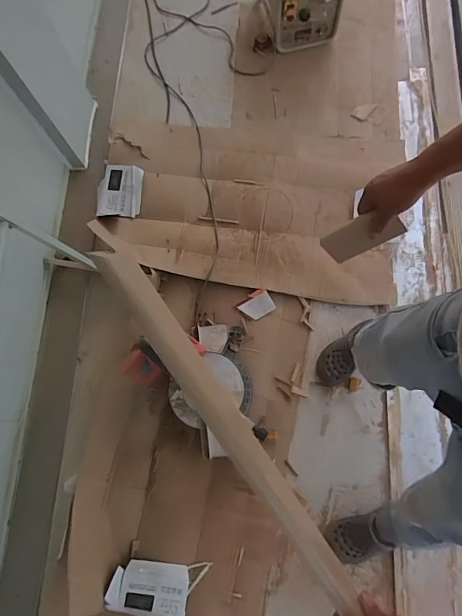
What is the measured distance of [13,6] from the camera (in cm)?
123.8

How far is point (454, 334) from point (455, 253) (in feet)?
3.22

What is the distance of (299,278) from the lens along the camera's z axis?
4.628ft

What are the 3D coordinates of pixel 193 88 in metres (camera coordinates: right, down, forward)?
(-0.151, -0.893, 1.594)

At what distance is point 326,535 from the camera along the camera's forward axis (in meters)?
1.17

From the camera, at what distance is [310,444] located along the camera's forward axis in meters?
1.29

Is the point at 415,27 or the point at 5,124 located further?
the point at 415,27

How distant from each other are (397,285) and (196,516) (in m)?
1.03

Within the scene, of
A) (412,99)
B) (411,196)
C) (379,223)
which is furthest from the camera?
(412,99)

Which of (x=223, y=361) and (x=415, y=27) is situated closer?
(x=223, y=361)

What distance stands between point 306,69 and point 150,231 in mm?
891

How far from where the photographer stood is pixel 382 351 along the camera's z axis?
2.483ft

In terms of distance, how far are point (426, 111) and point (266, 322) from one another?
100.7 centimetres

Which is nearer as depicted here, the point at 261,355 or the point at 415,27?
the point at 261,355

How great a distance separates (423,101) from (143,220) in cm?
116.3

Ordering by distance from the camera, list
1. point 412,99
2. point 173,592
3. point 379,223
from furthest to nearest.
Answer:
1. point 412,99
2. point 173,592
3. point 379,223

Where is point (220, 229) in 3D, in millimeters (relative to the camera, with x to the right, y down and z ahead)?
(-39, -294, 1465)

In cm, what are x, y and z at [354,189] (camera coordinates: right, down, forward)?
(45.5, -43.4, 143.6)

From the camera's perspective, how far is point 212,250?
143.8 cm

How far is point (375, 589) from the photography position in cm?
120.1

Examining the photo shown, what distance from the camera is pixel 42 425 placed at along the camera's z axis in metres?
1.34

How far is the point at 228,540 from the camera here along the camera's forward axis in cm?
125.3

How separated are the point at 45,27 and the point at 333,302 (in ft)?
4.53
